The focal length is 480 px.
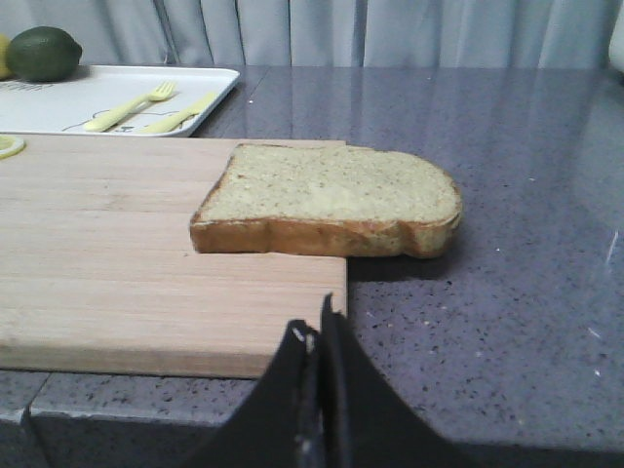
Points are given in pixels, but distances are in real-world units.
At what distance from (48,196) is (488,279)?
271 millimetres

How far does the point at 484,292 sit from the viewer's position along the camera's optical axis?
0.25 meters

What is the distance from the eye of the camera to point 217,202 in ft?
0.85

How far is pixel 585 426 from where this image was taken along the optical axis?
17.7 centimetres

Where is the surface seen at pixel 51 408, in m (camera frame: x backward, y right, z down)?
(-0.184, -0.098, 0.071)

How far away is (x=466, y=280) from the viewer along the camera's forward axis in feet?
0.84

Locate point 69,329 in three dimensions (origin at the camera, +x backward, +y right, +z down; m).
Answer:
(-0.202, -0.100, 0.044)

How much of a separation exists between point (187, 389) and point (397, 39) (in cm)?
64.0

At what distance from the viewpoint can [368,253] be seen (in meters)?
0.25

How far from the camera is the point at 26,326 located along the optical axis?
204 mm

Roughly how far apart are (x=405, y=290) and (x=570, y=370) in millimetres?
80

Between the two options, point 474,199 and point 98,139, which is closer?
point 474,199

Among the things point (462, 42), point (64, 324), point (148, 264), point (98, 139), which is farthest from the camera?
point (462, 42)

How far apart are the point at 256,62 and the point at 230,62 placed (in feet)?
0.14

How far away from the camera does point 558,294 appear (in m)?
0.24

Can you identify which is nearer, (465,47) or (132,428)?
(132,428)

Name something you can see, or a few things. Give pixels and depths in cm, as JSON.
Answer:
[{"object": "bread", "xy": [331, 200], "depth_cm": 26.4}, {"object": "white tray", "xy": [58, 97], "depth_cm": 56.4}, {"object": "yellow fork", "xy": [133, 104], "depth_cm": 50.6}]

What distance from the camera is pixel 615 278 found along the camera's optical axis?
25.7cm
